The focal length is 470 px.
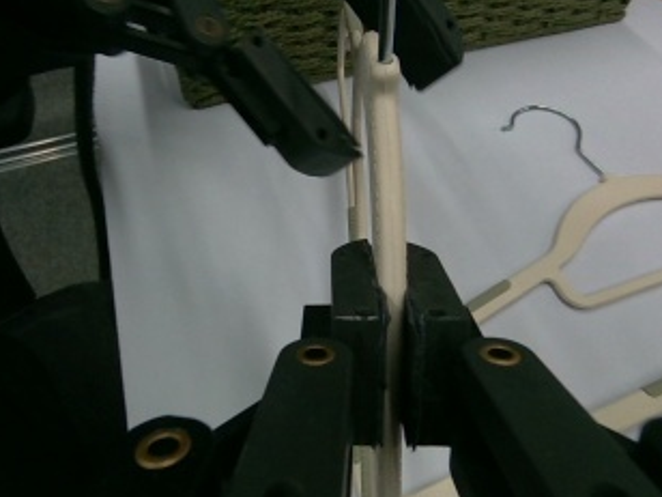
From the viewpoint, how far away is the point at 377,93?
8.8 centimetres

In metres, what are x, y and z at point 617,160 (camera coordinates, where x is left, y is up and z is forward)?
(-0.186, 0.057, 0.297)

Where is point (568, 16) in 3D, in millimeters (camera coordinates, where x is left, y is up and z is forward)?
(-194, 190, 376)

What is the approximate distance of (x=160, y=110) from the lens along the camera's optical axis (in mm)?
335

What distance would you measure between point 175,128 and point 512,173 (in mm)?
227

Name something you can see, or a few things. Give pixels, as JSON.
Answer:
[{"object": "cream hanger", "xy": [385, 188]}]

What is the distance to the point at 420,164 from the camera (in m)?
0.298

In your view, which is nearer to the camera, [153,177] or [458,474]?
[458,474]

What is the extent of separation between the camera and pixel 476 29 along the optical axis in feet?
1.176

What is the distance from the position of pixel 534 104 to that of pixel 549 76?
3.9 cm

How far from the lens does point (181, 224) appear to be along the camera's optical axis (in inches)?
10.74

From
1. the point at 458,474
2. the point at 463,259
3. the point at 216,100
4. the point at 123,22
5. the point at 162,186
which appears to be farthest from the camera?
the point at 216,100

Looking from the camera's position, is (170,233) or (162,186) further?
(162,186)

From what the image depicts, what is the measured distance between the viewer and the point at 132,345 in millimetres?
228

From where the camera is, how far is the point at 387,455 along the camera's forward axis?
0.088 metres

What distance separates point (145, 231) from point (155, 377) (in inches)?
3.58

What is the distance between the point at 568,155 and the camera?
0.301m

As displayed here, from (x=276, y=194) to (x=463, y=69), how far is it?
0.187 m
